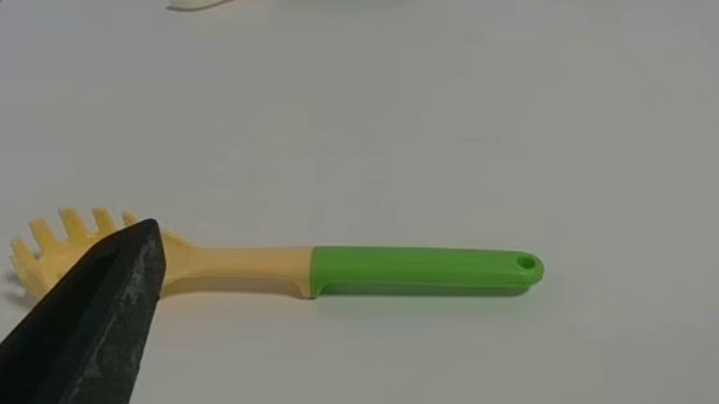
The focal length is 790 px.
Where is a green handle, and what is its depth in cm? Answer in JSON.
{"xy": [351, 269], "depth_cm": 26.0}
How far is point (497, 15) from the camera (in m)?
0.44
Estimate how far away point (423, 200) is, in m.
0.31
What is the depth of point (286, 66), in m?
0.40
